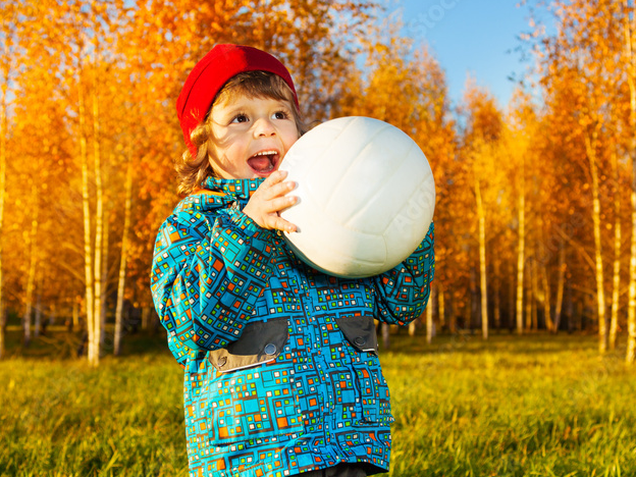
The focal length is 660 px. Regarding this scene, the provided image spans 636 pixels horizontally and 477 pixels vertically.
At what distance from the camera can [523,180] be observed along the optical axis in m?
25.4

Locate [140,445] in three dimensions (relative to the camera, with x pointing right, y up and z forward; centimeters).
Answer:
(-127, -148, 486)

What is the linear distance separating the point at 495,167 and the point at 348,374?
83.3ft

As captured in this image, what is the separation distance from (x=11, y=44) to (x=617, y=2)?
1222cm

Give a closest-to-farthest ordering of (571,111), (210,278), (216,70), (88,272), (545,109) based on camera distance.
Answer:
1. (210,278)
2. (216,70)
3. (88,272)
4. (571,111)
5. (545,109)

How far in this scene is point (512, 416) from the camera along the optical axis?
5.88 metres

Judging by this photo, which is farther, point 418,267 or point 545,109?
point 545,109

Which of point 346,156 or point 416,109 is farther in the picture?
point 416,109

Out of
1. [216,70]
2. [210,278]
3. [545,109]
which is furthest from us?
[545,109]

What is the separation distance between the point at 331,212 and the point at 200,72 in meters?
0.72

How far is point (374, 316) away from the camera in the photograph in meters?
1.91

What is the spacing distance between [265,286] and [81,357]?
1629 centimetres

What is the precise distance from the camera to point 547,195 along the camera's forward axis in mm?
24700

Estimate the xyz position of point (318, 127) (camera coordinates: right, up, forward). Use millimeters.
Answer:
(2, 279, 1657)

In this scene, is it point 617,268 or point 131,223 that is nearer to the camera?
point 617,268

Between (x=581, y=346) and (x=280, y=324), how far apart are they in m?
20.3

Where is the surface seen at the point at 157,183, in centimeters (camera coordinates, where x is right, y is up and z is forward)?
(-289, 99, 1201)

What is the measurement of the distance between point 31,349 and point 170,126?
14932mm

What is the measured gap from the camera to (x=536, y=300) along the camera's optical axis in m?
37.9

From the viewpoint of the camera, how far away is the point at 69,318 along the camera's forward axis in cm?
4551

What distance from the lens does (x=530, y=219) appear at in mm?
27879

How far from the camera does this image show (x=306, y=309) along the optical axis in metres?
1.76

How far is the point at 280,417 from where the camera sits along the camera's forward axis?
1.65 meters
